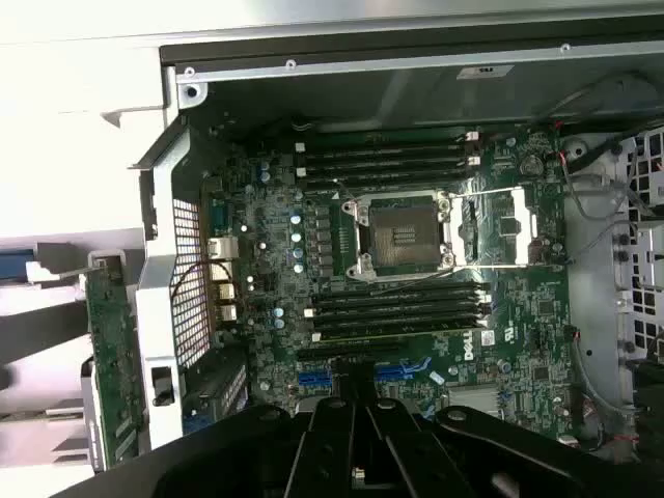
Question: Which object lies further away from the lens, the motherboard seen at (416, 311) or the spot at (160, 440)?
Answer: motherboard seen at (416, 311)

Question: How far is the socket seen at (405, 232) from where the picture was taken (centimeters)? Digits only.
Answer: 35.4

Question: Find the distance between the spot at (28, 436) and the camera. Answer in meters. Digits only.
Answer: 0.366

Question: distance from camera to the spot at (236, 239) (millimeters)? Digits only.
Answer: 324

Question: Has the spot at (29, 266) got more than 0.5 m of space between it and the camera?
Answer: No

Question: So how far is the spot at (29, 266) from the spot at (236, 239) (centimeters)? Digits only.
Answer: 13.5

